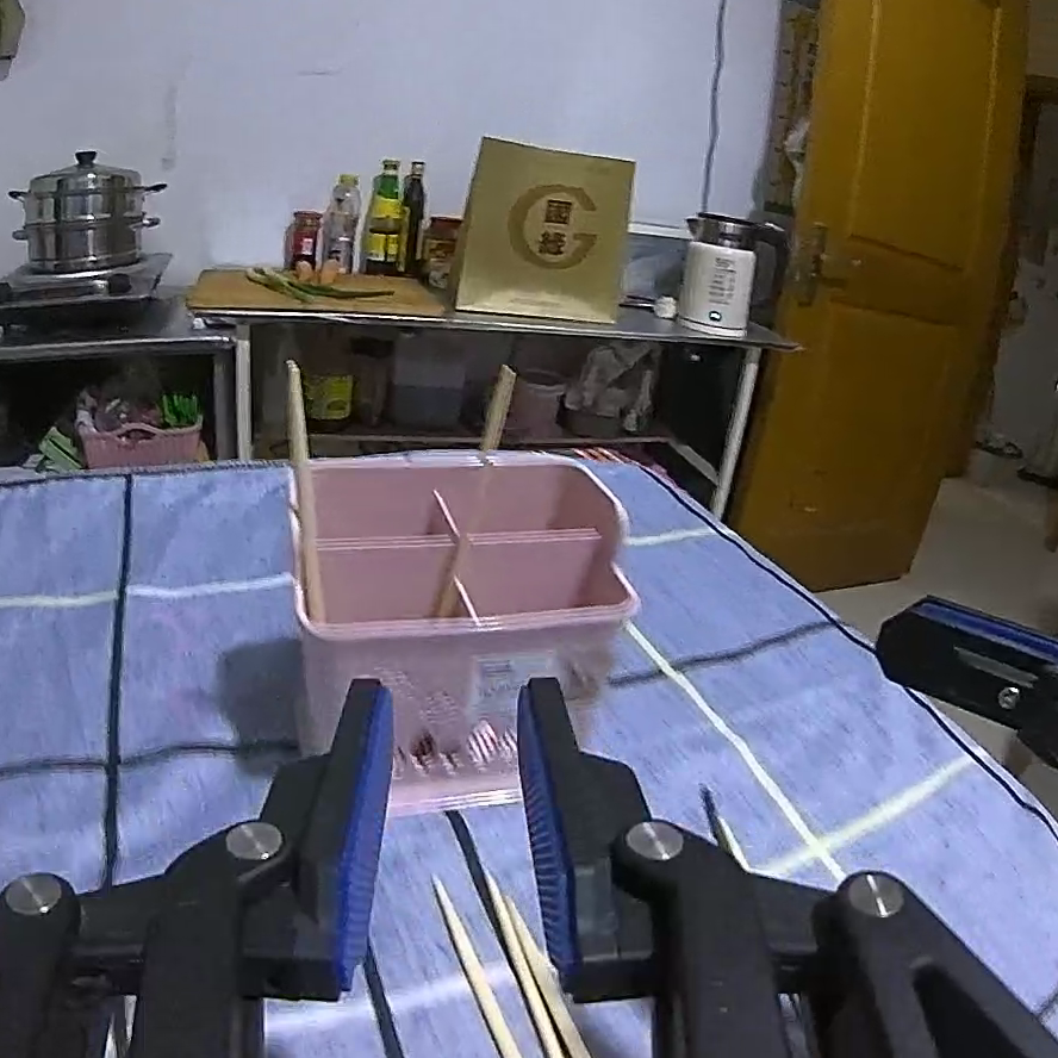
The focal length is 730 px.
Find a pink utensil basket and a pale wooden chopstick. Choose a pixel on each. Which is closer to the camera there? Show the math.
Pink utensil basket: pixel (453, 708), depth ≈ 31.4 cm
Pale wooden chopstick: pixel (453, 922), depth ≈ 27.5 cm
Comparison: 27.5 < 31.4
Closer: pale wooden chopstick
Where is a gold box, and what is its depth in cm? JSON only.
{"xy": [545, 218], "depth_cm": 119.5}
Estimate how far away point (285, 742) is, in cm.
36.0
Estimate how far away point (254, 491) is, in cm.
59.3
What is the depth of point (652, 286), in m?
1.54
